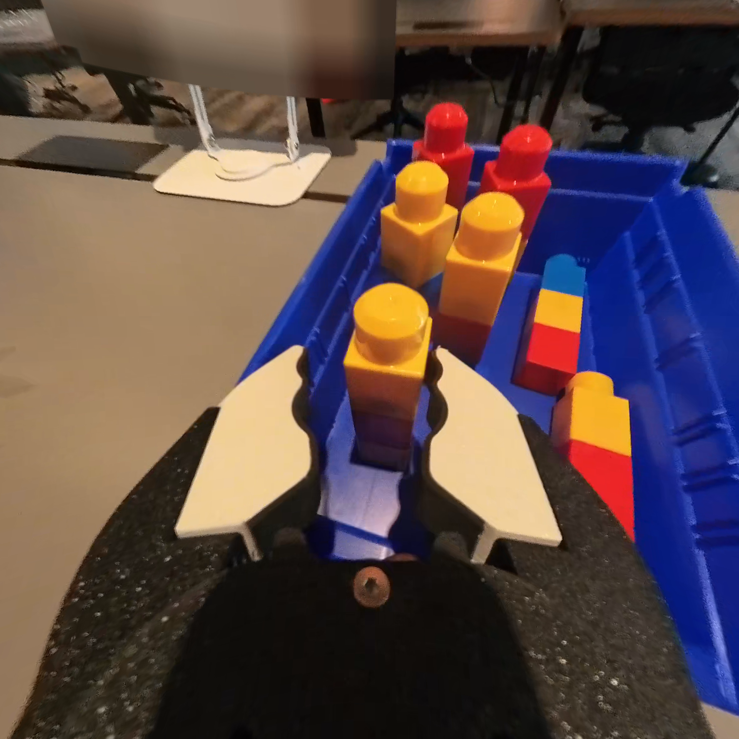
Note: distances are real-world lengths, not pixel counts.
As the crow flies, pixel (576, 240) to pixel (607, 193) is 3.8 centimetres.
As the crow flies, pixel (403, 504) to pixel (470, 500) is 14.6 centimetres.
As the crow flies, pixel (396, 237) to pixel (217, 369) is 18.5 centimetres.
